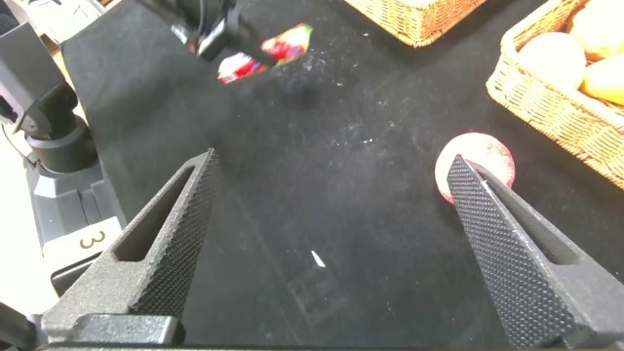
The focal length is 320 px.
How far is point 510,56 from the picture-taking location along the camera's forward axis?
31.0 centimetres

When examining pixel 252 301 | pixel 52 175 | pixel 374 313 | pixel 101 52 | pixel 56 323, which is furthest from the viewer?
pixel 101 52

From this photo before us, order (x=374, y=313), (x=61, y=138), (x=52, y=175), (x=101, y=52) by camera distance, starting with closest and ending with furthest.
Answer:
(x=374, y=313)
(x=61, y=138)
(x=52, y=175)
(x=101, y=52)

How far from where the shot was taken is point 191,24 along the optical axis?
32.8 cm

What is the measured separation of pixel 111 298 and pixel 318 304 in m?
0.283

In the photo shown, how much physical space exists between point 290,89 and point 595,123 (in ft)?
1.117

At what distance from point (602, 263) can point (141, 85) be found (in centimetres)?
65.2

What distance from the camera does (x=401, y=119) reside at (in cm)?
38.7

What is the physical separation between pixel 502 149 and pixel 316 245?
205mm

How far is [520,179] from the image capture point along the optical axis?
32.4 cm

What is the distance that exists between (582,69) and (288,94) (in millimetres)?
331

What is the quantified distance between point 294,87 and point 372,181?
0.185 metres

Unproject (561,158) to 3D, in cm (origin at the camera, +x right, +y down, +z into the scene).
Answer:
(25.7, -2.1, 32.1)

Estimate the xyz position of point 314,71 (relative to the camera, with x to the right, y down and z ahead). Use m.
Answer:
(0.006, -0.154, 0.454)

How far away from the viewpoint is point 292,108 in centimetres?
43.6

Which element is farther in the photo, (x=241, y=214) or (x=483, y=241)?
(x=241, y=214)

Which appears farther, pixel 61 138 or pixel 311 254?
pixel 61 138

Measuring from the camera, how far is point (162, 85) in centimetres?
52.7

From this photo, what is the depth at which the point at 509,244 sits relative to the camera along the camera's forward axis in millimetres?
93

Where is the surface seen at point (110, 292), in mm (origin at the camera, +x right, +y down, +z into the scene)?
(-44, 25, 70)

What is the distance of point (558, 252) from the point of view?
0.087m

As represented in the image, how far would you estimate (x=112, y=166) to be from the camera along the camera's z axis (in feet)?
1.588
